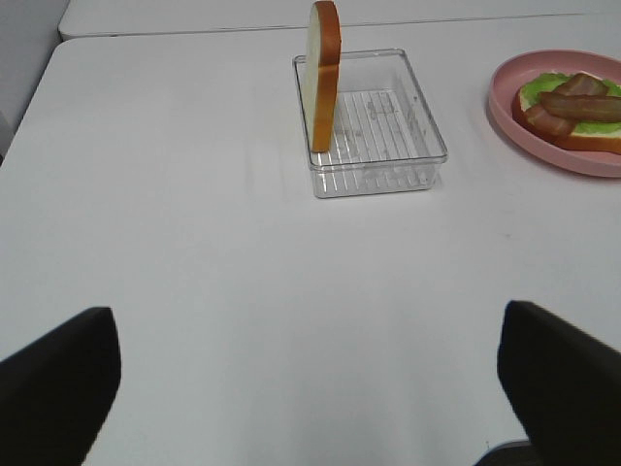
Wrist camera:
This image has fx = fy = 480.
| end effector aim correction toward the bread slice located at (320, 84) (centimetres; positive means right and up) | (1.7, 2.3) |
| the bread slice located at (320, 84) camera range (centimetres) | 46.3 |
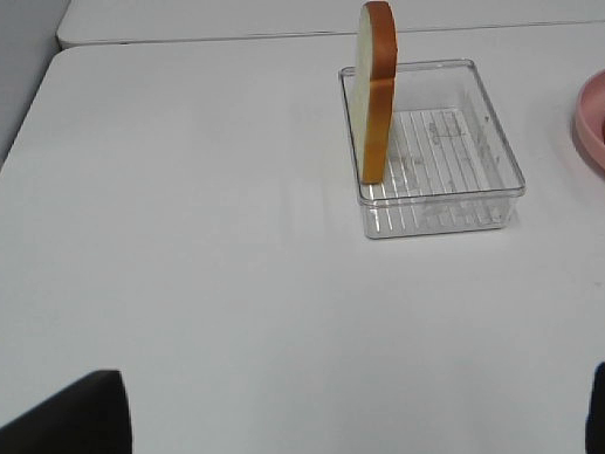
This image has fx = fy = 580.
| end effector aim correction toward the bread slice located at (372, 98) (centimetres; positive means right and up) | (1.7, 2.6) |
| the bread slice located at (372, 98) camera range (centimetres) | 46.1 |
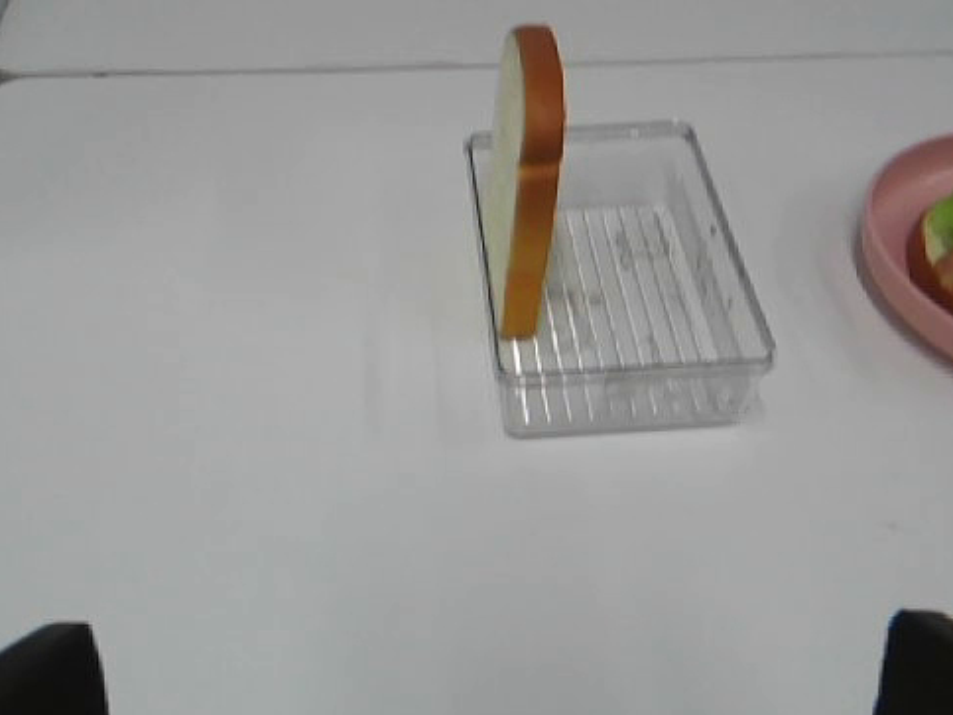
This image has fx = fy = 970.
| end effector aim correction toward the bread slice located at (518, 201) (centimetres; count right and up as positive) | (1.9, 1.0) |
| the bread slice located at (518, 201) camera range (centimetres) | 46.1 |
